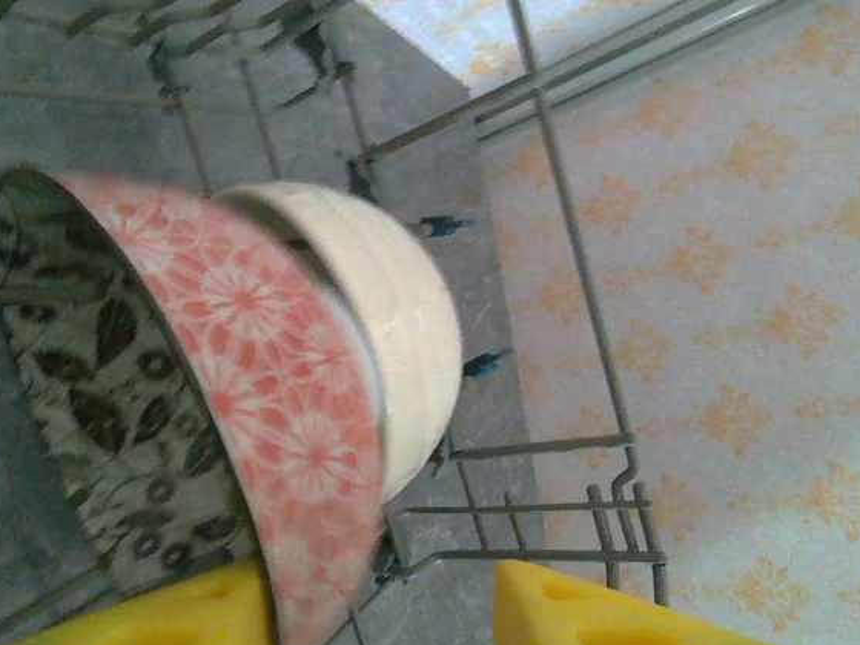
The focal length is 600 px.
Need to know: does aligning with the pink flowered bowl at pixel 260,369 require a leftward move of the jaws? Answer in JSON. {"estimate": true}
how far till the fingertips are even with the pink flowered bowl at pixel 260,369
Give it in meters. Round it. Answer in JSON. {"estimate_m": 0.01}
